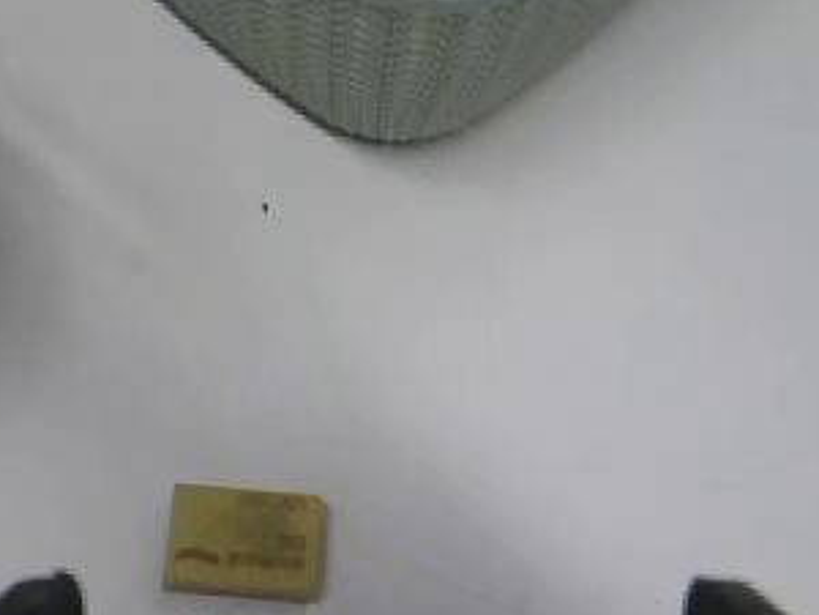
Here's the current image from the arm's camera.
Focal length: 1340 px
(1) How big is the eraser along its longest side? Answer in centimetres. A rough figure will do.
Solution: 3 cm.
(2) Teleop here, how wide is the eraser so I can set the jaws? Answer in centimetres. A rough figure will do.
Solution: That'd be about 2 cm.
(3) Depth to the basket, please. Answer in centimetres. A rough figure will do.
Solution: The basket sits about 26 cm away.
